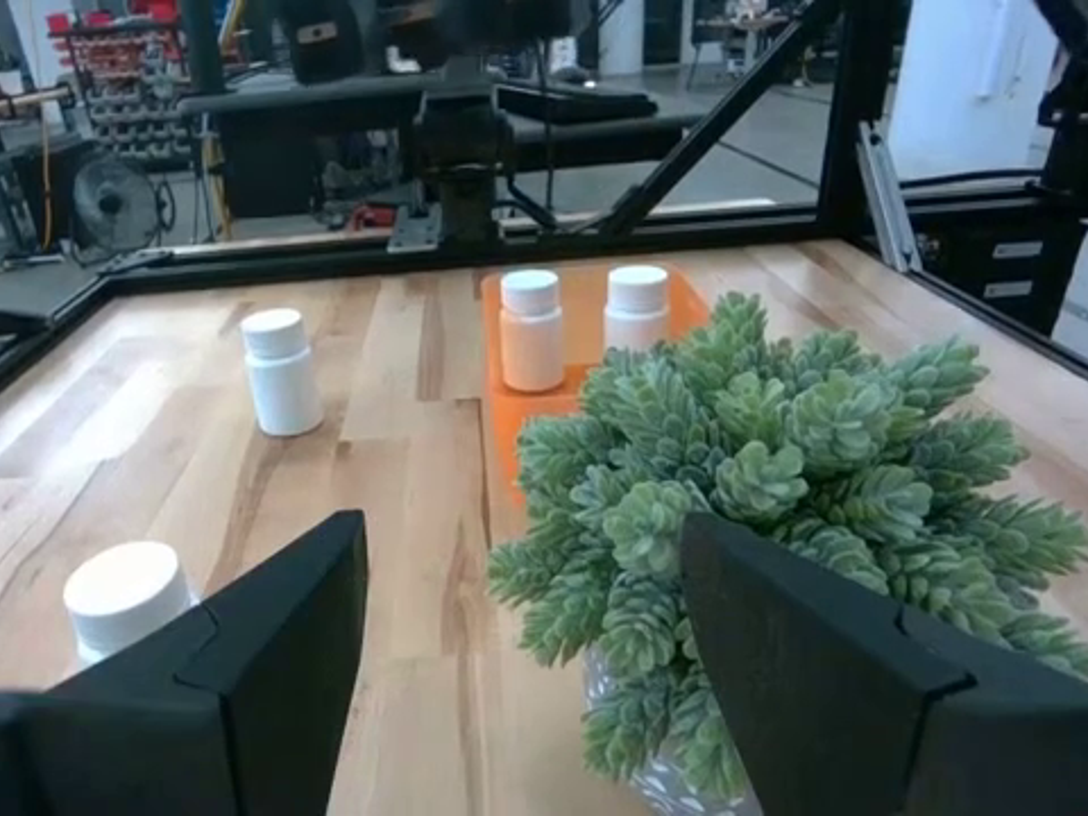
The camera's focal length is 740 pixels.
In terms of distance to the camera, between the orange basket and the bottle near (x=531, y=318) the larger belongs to the orange basket.
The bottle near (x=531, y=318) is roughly 1.3 inches across.
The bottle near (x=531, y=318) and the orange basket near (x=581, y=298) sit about 4.3 inches from each other.
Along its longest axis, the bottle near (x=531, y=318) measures 2.7 inches.
